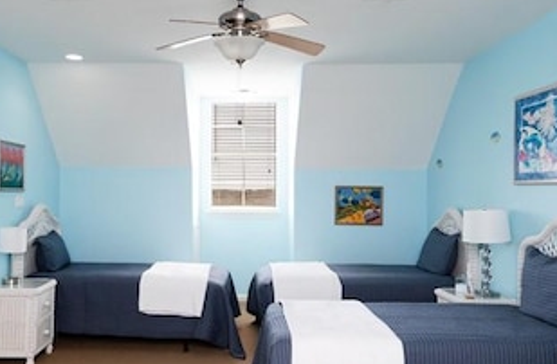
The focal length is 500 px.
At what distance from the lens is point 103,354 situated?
4265 mm

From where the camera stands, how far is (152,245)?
226 inches

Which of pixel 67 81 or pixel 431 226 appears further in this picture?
pixel 431 226

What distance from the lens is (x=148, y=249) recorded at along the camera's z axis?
18.8ft

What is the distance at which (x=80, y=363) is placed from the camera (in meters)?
4.01

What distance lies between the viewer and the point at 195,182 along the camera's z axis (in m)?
6.13

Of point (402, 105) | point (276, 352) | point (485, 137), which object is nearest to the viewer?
point (276, 352)

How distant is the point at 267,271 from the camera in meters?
5.07

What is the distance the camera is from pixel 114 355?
4241mm

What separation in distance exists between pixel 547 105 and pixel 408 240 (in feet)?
8.80

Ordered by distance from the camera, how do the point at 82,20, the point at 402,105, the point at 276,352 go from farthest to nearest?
the point at 402,105, the point at 82,20, the point at 276,352

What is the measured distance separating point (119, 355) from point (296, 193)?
2.74 metres

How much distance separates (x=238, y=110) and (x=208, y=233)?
1.66 meters

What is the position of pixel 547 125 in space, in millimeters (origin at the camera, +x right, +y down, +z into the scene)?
(1822, -387, 3635)

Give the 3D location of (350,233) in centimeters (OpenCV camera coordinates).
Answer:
(82, 61, 601)

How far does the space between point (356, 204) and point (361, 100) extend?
1295mm

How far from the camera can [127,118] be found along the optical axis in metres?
5.31

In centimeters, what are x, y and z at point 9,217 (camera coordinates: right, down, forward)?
(-244, 32, 427)

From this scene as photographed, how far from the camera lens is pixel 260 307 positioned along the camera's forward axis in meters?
4.88

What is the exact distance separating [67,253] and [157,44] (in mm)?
2548

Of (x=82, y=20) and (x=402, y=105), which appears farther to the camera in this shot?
(x=402, y=105)

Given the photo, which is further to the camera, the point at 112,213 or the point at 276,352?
the point at 112,213

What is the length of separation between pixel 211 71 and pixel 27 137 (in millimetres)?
1970
